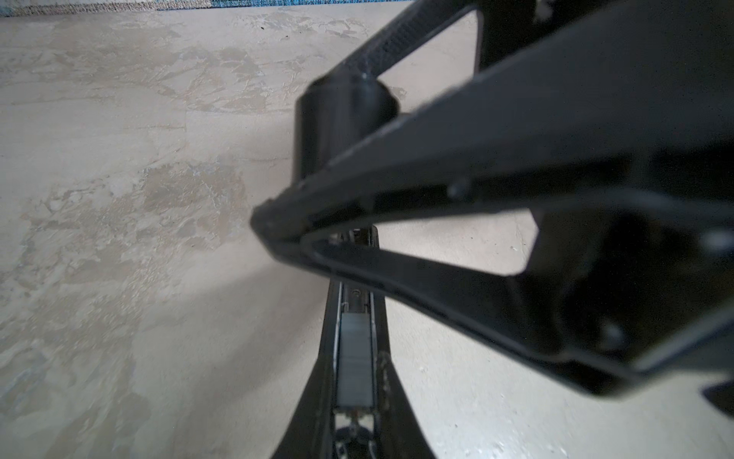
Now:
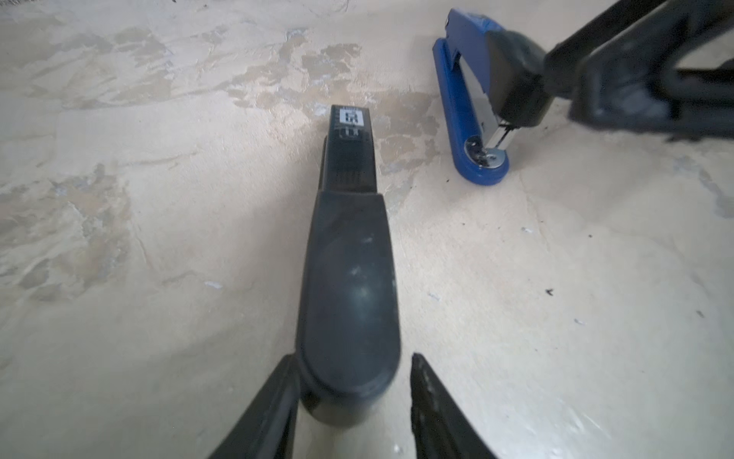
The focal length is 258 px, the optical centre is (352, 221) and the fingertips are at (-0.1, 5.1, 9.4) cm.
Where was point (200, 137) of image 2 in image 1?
[289, 146]
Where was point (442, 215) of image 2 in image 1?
[458, 229]
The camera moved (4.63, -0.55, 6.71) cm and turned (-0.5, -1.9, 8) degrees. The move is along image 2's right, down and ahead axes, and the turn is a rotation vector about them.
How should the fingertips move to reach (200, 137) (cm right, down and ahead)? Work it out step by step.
Match in image 1: (289, 146)
Lens distortion: small
Without the rotation = (289, 146) rotated by (0.5, 1.9, -8) degrees = (288, 153)
Shift in x = 288 − 200 = 88 px
Pixels from centre = 288 − 352 = -64 px
Depth = (focal length × move right − pixels from centre × move ahead) ÷ shift = (258 × 4.63 − (-64) × 6.71) ÷ 88 = (1194.54 − (-429.44)) ÷ 88 = 1623.98 ÷ 88 = 18.5 cm
Right of the camera ≈ -11.0 cm
Down from the camera ≈ -5.6 cm
From the fingertips = (right, down, depth) − fingertips = (-11.0, -5.6, 18.5) − (-0.1, 5.1, 9.4) = (-10.9, -10.7, 9.1) cm
If I closed now, would that point be between the fingertips? no
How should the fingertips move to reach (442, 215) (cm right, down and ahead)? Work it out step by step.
Match in image 1: (458, 229)
Lens distortion: small
Without the rotation = (458, 229) rotated by (0.5, 1.9, -8) degrees = (468, 211)
Shift in x = 468 − 442 = 26 px
Pixels from centre = 468 − 352 = 116 px
Depth = (focal length × move right − pixels from centre × move ahead) ÷ shift = (258 × 4.63 − 116 × 6.71) ÷ 26 = (1194.54 − 778.36) ÷ 26 = 416.18 ÷ 26 = 16.0 cm
Right of the camera = (x − centre x) × depth ÷ focal length = (442 − 352) × 16.0 ÷ 258 = 5.6 cm
Down from the camera = (y − centre y) × depth ÷ focal length = (215 − 221) × 16.0 ÷ 258 = -0.4 cm
From the fingertips = (right, down, depth) − fingertips = (5.6, -0.4, 16.0) − (-0.1, 5.1, 9.4) = (5.7, -5.5, 6.6) cm
If I closed now, would that point be between the fingertips? no
